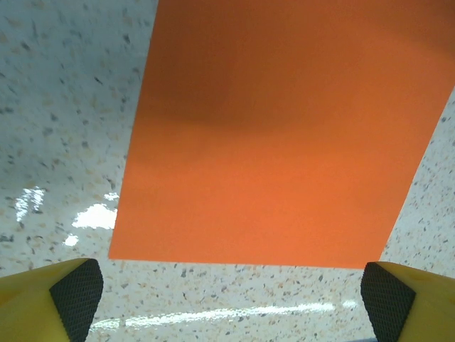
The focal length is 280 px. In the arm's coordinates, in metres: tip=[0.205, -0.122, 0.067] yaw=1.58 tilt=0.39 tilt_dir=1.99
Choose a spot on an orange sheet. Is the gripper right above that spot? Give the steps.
Orange sheet: at (288, 114)
Spot straight below the gripper: (192, 203)
Error right in the image ≈ 0.053 m
Error up in the image ≈ 0.044 m
Image right, in the arm's axes = (cos(yaw), sin(yaw)) = (cos(1.58), sin(1.58)) = (-0.009, 1.000)
Image up, in the arm's axes = (-sin(yaw), cos(yaw)) = (-1.000, -0.009)
Move = error right · image right + error up · image up = 0.053 · (-0.009, 1.000) + 0.044 · (-1.000, -0.009) = (-0.044, 0.053) m
New position = tip + move = (0.205, -0.122) + (-0.044, 0.053) = (0.161, -0.069) m
Distance to move = √((-0.044)² + 0.053²) = 0.069 m
Lined up (within 0.02 m)? 0.069 ≥ 0.02, so no
